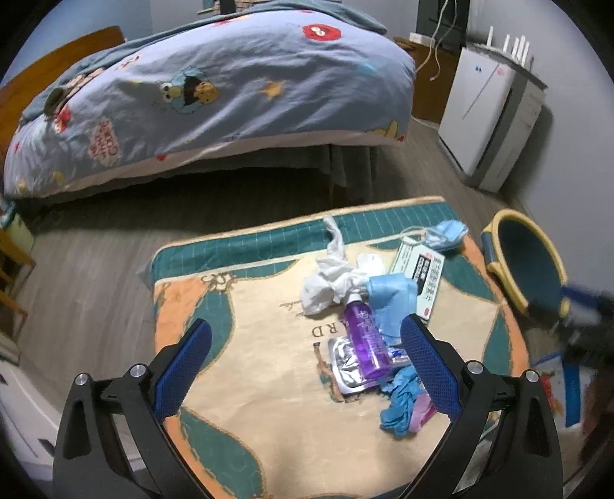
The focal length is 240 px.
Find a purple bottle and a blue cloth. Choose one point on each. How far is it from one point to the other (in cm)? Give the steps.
Purple bottle: pixel (365, 338), depth: about 22.8 cm
Blue cloth: pixel (395, 295), depth: about 23.9 cm
Difference in the image plane: about 5.5 cm
Depth difference = 23.9 - 22.8 = 1.1 cm
Distance = sqrt(difference in the image plane^2 + depth difference^2) = sqrt(5.5^2 + 1.1^2) = 5.6 cm
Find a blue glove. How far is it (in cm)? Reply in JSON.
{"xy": [399, 407], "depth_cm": 18.9}
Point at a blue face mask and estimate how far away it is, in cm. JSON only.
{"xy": [445, 234], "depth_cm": 31.2}
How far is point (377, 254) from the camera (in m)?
0.327
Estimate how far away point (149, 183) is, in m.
0.765
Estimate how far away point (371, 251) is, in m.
0.331
